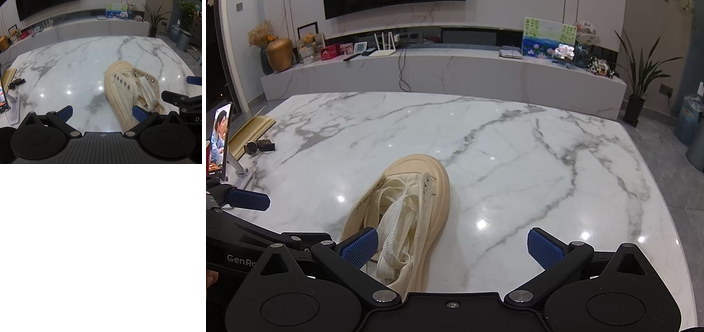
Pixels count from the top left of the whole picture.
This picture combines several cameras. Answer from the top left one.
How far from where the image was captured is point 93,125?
0.725 ft

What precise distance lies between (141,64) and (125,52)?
10.6 cm

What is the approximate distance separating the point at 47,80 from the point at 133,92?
31.0 centimetres

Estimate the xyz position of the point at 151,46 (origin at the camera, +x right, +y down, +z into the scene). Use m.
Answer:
(0.289, -0.221, 0.474)

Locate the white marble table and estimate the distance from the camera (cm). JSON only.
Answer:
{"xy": [75, 65], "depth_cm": 36.8}

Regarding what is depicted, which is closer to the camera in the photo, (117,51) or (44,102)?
(44,102)

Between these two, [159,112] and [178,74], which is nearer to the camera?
[159,112]

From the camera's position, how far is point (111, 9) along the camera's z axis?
1243mm

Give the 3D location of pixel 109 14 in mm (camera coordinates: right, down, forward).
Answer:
(111, -1202, 1305)

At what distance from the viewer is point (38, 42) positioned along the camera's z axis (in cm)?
124.7

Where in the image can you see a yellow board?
[9, 76]

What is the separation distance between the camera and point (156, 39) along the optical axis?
0.551m

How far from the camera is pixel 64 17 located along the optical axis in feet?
4.073

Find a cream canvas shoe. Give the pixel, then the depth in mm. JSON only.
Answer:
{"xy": [120, 87], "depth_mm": 215}

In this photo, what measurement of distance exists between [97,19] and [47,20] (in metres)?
0.888

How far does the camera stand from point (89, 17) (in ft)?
4.497

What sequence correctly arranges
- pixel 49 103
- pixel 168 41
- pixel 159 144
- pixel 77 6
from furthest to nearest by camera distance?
pixel 168 41, pixel 77 6, pixel 49 103, pixel 159 144

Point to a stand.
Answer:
(14,111)

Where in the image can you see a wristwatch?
[16,84]

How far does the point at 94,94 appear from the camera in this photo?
0.279 meters

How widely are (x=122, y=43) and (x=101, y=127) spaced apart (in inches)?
17.35

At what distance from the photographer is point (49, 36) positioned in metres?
1.242
